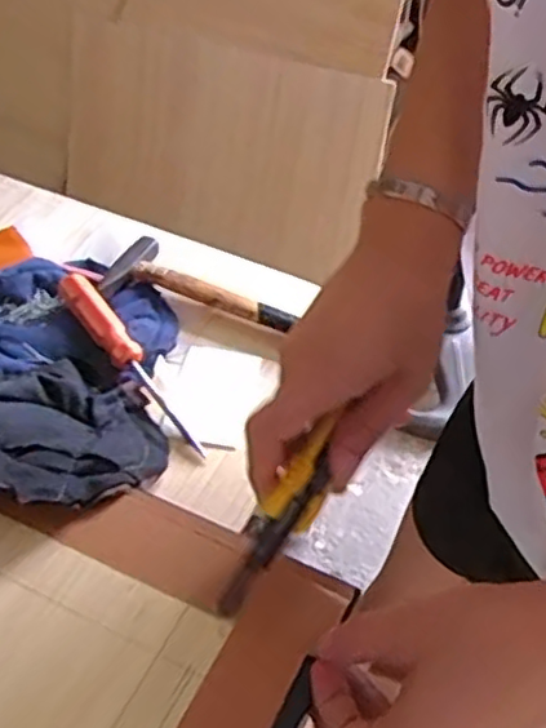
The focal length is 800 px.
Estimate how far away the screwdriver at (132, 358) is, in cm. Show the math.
Edges: (64, 275), (206, 456)
Real size across the view: about 15.9 cm
Size in pixels = sqrt((206 - 64)^2 + (456 - 275)^2) = 230 px
Depth = focal length * real size / size in pixels = 800 * 15.9 / 230 = 55.3 cm
